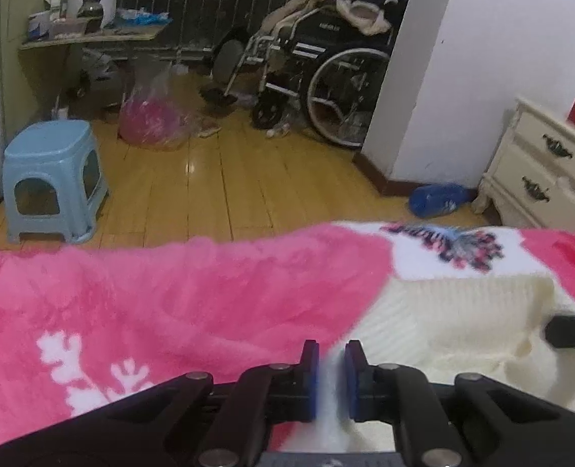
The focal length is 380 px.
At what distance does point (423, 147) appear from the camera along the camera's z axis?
1.313 meters

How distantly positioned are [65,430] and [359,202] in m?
1.349

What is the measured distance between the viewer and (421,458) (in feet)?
0.180

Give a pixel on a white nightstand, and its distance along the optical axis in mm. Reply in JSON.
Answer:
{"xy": [566, 167], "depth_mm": 981}

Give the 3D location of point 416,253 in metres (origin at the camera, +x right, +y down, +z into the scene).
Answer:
(0.103, 0.015, 0.291)

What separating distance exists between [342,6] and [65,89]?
4.537 ft

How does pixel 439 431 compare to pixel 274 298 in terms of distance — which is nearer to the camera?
pixel 439 431

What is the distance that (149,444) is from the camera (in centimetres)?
6.1

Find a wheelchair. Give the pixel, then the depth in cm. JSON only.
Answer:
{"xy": [322, 65], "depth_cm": 149.6}

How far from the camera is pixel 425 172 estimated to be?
1.376 metres

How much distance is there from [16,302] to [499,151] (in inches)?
59.51

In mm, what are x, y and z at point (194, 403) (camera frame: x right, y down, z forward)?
(-22, 38, 79)

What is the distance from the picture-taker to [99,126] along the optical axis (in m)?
1.539

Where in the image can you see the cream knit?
[469, 317]

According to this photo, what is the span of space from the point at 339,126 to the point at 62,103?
136.9 centimetres

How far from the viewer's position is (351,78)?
1.572m

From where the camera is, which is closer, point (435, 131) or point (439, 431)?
point (439, 431)

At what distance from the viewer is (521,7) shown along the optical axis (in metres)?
0.952

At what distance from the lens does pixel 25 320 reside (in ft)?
0.594

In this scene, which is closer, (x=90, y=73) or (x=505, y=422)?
(x=505, y=422)
